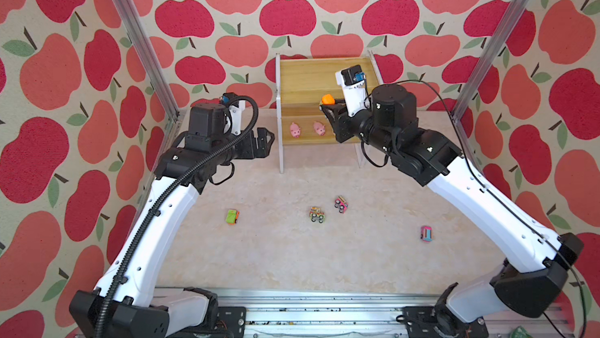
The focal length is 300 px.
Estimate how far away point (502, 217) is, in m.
0.430
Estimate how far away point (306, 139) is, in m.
0.945
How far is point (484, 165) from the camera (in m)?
1.101
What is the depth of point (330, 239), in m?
0.898
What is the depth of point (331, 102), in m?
0.661
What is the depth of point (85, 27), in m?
0.762
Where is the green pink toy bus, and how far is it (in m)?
(315, 214), 0.915 m
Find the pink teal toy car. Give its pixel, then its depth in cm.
(427, 234), 87.5 cm
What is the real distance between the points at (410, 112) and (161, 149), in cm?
101.5
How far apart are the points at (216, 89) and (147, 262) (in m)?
0.866
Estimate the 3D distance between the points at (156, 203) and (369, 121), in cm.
38.7
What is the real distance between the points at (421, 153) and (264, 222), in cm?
60.7
